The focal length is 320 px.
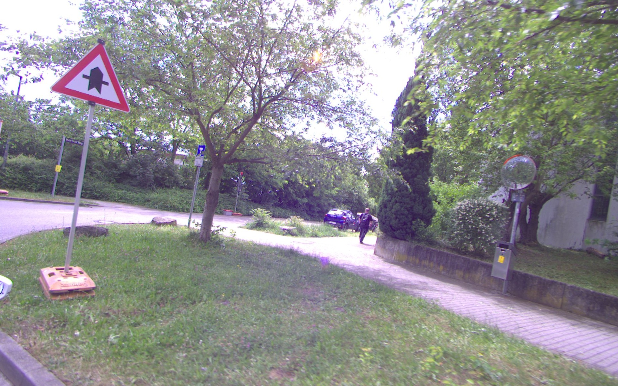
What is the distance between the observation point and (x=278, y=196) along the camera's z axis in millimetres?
31357

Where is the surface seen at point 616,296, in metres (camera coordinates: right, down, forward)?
(6.03, 1.80, 6.26)

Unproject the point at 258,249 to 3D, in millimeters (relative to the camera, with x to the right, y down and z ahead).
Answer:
(-1503, 1326, 9166)

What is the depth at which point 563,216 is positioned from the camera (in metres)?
12.2

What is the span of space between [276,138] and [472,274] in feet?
21.2

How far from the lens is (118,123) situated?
9545 mm

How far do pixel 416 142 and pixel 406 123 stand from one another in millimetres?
8520

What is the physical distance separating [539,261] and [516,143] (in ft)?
21.5

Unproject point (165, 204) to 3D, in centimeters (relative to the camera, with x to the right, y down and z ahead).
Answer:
(-848, 15, 1860)

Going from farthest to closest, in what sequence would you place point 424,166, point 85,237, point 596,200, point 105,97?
1. point 596,200
2. point 424,166
3. point 85,237
4. point 105,97

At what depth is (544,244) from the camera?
488 inches

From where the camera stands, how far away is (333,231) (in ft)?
58.2

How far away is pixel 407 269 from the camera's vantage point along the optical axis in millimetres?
9595

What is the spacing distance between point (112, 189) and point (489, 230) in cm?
1950

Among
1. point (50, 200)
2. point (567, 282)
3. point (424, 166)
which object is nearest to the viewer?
point (567, 282)

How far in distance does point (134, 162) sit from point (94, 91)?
18671 millimetres

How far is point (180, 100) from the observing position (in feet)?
18.3

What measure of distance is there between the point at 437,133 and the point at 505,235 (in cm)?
877

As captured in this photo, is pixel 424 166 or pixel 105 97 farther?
pixel 424 166

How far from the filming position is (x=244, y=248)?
334 inches

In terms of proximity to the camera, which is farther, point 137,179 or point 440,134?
point 137,179

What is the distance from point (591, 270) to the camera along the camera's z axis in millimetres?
8205

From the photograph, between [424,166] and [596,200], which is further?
[596,200]
